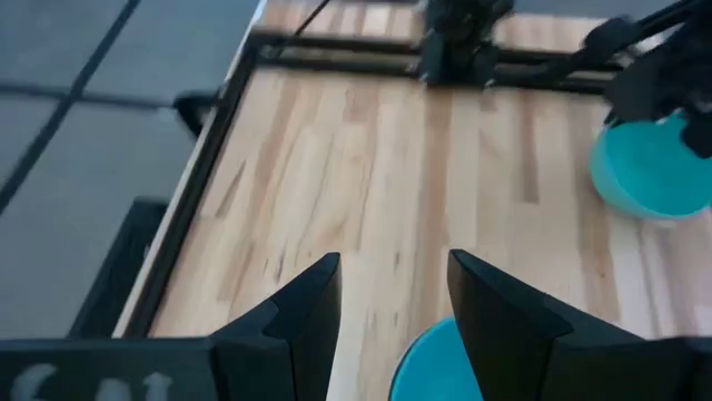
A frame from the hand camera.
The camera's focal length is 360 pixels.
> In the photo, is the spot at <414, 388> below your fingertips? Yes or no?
yes
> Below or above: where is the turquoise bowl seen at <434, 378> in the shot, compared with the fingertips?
below
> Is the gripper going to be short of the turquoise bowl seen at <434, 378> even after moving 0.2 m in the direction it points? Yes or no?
no
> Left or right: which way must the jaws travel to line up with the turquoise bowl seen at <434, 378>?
right
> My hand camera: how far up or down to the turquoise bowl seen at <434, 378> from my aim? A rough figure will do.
0.17 m down
